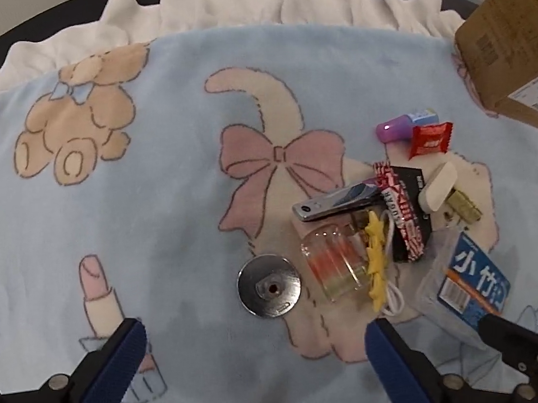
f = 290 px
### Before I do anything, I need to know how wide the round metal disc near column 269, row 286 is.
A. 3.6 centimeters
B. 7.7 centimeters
A.

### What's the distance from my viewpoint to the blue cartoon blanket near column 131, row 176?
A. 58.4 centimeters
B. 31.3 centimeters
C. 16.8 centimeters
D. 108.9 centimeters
C.

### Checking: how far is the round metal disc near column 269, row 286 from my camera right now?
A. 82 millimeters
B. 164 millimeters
B.

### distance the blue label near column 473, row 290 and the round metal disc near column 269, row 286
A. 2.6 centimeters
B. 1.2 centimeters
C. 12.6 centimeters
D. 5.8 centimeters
C.

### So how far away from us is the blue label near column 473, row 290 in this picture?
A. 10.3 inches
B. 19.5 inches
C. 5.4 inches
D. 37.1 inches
C.

